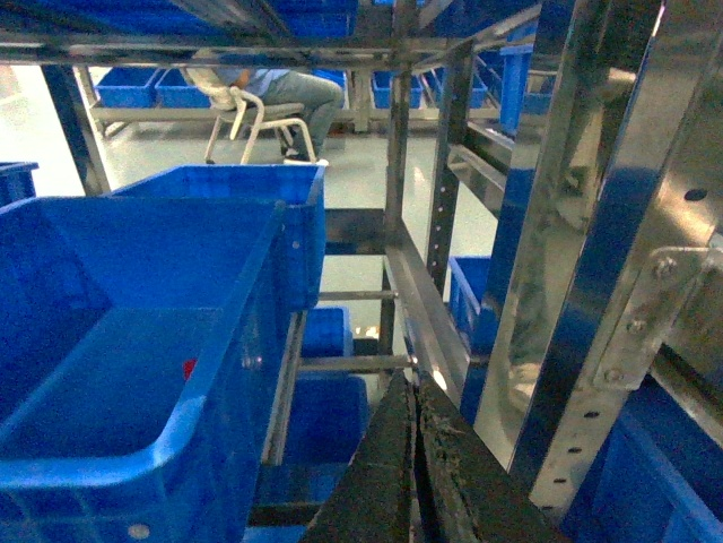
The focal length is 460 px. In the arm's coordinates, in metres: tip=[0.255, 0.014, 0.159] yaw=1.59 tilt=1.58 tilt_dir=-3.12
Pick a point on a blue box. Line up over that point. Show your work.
Blue box: pixel (170, 430)
Spot straight below the gripper: below the picture
Gap right in the picture ≈ -0.106 m
Gap up in the picture ≈ 0.080 m
Picture right, in the arm's axes = (cos(yaw), sin(yaw)) = (cos(1.59), sin(1.59)) = (-0.019, 1.000)
Picture up, in the arm's axes = (-sin(yaw), cos(yaw)) = (-1.000, -0.019)
Move = gap right * picture right + gap up * picture up = -0.106 * (-0.019, 1.000) + 0.080 * (-1.000, -0.019) = (-0.078, -0.108) m
Goal = tip + move = (0.255, 0.014) + (-0.078, -0.108) = (0.177, -0.094) m
Distance to move = sqrt((-0.078)^2 + (-0.108)^2) = 0.133 m
Lined up before moving (within 0.02 m)? 0.133 >= 0.02, so no
